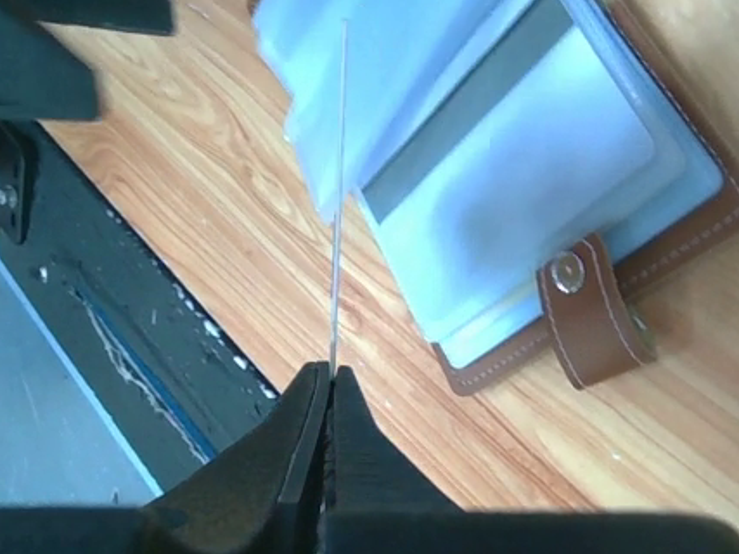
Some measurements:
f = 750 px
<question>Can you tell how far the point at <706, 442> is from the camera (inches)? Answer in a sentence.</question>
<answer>The camera sees the point at <706, 442> at a depth of 7 inches.</answer>
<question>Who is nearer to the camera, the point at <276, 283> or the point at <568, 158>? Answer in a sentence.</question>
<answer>Of the point at <276, 283> and the point at <568, 158>, the one in front from the camera's view is the point at <568, 158>.</answer>
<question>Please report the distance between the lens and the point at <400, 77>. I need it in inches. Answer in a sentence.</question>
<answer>The point at <400, 77> lies at roughly 8 inches from the camera.</answer>
